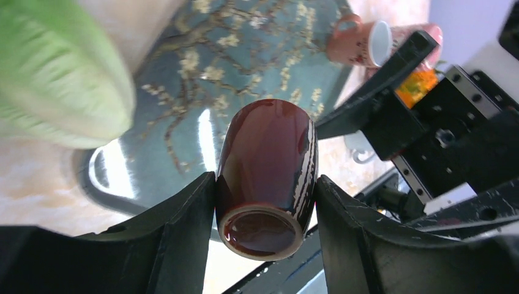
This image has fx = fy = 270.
[INFO] the brown glazed mug at column 267, row 168 width (real): 0.05 meters.
[INFO] max dimension of the brown glazed mug at column 267, row 168: 0.10 meters.
